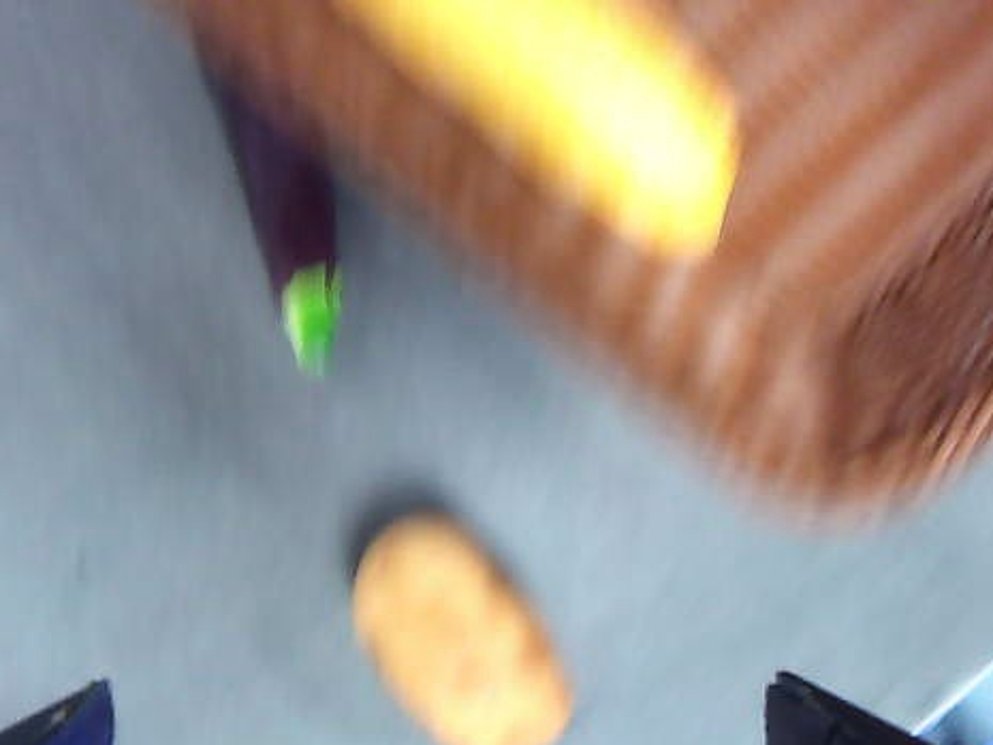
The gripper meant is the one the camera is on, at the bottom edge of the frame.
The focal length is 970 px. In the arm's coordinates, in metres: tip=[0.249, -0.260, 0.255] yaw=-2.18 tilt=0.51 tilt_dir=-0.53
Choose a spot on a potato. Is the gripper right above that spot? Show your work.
Potato: pixel (460, 673)
Where the gripper would land: (470, 683)
Gap right in the picture ≈ -0.004 m
Gap up in the picture ≈ 0.004 m
Picture right, in the arm's axes = (cos(yaw), sin(yaw)) = (cos(-2.18), sin(-2.18)) = (-0.572, -0.820)
Picture up, in the arm's axes = (-sin(yaw), cos(yaw)) = (0.820, -0.572)
Move = gap right × picture right + gap up × picture up = -0.004 × (-0.572, -0.820) + 0.004 × (0.820, -0.572) = (0.006, 0.001) m
Target = tip + move = (0.249, -0.260) + (0.006, 0.001) = (0.255, -0.259) m
Length of the move = √(0.006² + 0.001²) = 0.006 m
Lined up (within 0.02 m)? 0.006 < 0.02, so yes
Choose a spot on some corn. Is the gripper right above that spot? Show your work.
Corn: pixel (566, 97)
Where the gripper would land: (470, 683)
Gap right in the picture ≈ 0.025 m
Gap up in the picture ≈ 0.135 m
Picture right, in the arm's axes = (cos(yaw), sin(yaw)) = (cos(-2.18), sin(-2.18)) = (-0.572, -0.820)
Picture up, in the arm's axes = (-sin(yaw), cos(yaw)) = (0.820, -0.572)
Move = gap right × picture right + gap up × picture up = 0.025 × (-0.572, -0.820) + 0.135 × (0.820, -0.572) = (0.096, -0.098) m
Target = tip + move = (0.249, -0.260) + (0.096, -0.098) = (0.345, -0.358) m
Length of the move = √(0.096² + (-0.098)²) = 0.137 m
Lined up (within 0.02 m)? 0.137 ≥ 0.02, so no
